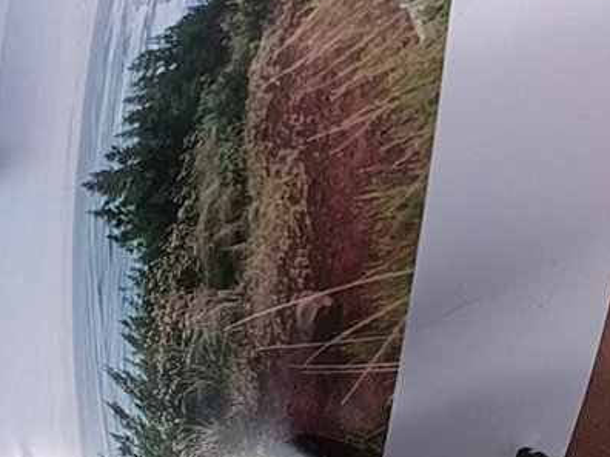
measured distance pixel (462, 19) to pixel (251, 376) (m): 0.10
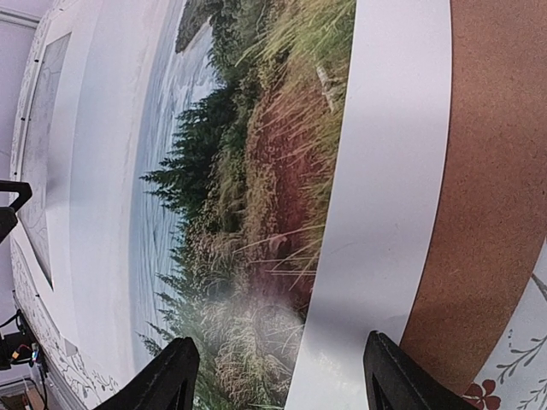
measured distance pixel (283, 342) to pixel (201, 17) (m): 0.17
